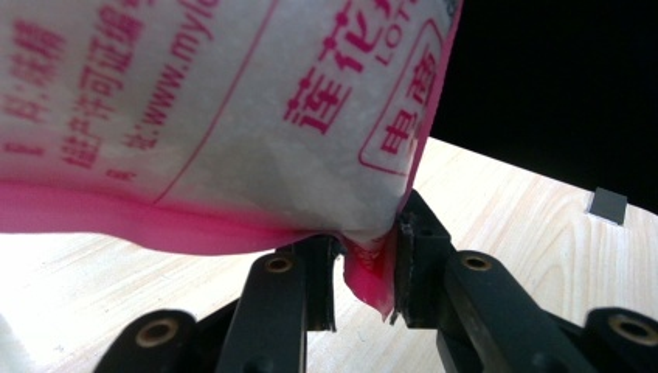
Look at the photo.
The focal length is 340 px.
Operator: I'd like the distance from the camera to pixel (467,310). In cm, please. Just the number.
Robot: 6.2
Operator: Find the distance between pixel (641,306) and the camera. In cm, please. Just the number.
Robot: 17.6
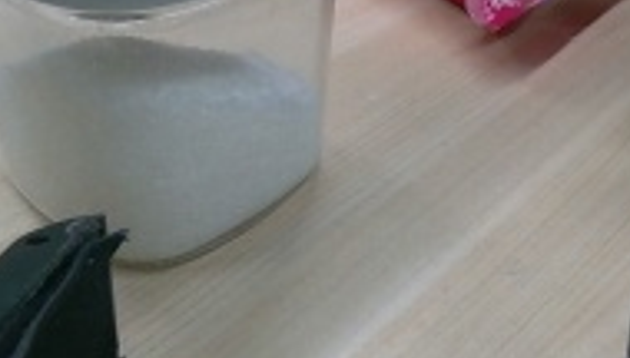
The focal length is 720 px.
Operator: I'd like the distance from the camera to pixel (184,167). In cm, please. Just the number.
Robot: 15.1
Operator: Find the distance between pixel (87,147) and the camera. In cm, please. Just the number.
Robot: 14.6
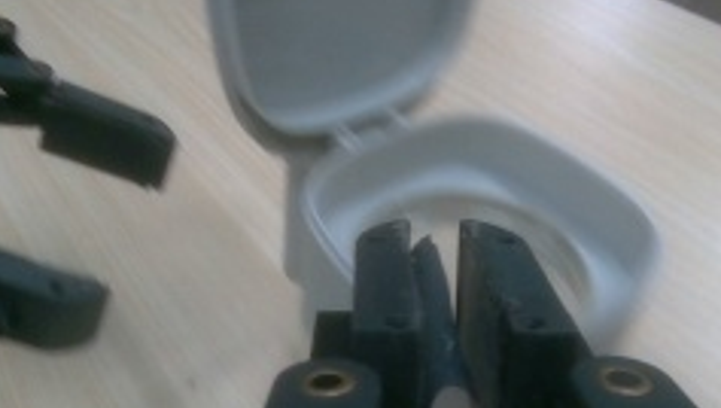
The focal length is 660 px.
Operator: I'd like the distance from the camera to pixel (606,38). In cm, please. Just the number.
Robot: 47.2
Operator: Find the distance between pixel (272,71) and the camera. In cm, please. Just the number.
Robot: 15.8
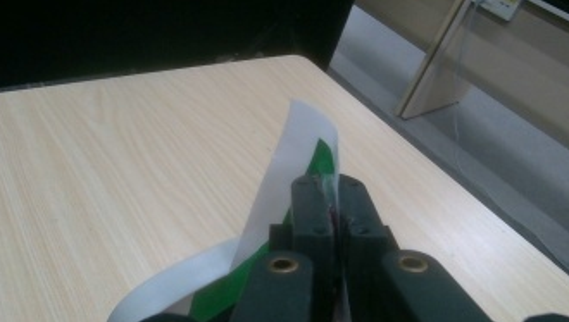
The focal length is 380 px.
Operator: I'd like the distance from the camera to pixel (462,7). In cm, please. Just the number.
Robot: 149.5
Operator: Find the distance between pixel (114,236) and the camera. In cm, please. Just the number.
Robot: 31.6
